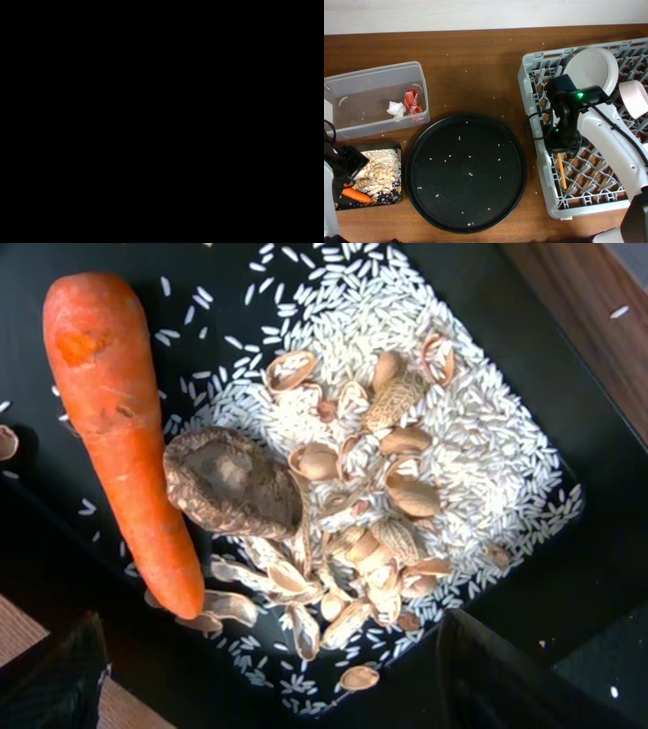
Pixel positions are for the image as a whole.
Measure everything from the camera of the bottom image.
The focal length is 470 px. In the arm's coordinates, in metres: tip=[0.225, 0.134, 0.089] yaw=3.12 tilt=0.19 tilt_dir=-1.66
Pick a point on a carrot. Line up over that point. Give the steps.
Carrot: pixel (123, 426)
Going straight down, the gripper lands at: (269, 512)
Gap right in the image ~ -0.049 m
Gap up in the image ~ 0.030 m
Image right, in the arm's axes = (cos(yaw), sin(yaw)) = (cos(3.12), sin(3.12)) = (-1.000, 0.022)
Image up, in the arm's axes = (-sin(yaw), cos(yaw)) = (-0.022, -1.000)
Move = gap right * image right + gap up * image up = -0.049 * (-1.000, 0.022) + 0.030 * (-0.022, -1.000) = (0.048, -0.031) m
New position = tip + move = (0.225, 0.134) + (0.048, -0.031) = (0.273, 0.103) m
Length of the move = sqrt(0.048**2 + (-0.031)**2) = 0.057 m
Lined up already (within 0.02 m)? 0.057 >= 0.02, so no
